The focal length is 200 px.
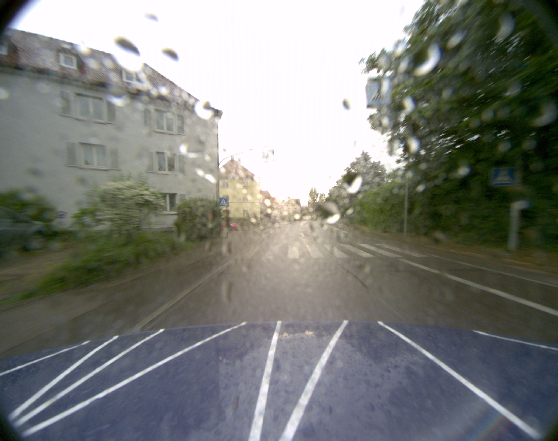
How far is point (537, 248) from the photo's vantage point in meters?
6.26

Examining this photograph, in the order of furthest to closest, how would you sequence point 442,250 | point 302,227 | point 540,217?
point 302,227 > point 442,250 > point 540,217

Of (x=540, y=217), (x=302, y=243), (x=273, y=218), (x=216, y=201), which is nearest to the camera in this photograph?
(x=540, y=217)

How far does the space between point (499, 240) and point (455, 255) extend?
141 centimetres

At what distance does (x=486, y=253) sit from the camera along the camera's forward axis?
24.2 feet

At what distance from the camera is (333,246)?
11364 mm

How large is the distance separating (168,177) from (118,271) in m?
9.87

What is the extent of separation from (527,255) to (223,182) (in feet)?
123

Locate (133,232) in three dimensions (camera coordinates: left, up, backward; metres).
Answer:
(4.56, -0.29, -6.11)

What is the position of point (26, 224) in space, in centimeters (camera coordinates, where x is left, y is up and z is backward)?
(825, -7, -637)

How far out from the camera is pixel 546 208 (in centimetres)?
561

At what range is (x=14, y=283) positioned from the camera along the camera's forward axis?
14.5 feet

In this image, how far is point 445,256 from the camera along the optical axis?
798 cm

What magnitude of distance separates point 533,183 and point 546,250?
210cm

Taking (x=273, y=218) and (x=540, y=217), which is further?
(x=273, y=218)

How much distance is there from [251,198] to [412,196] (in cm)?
3037

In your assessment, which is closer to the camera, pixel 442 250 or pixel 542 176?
pixel 542 176

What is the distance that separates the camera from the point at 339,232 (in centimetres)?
2149

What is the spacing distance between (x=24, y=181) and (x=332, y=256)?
53.6ft

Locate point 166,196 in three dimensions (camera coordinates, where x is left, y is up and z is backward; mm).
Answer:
(7853, 1794, -13552)

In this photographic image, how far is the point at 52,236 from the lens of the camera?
780 cm

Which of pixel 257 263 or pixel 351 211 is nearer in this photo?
pixel 257 263

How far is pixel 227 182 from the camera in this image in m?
37.6
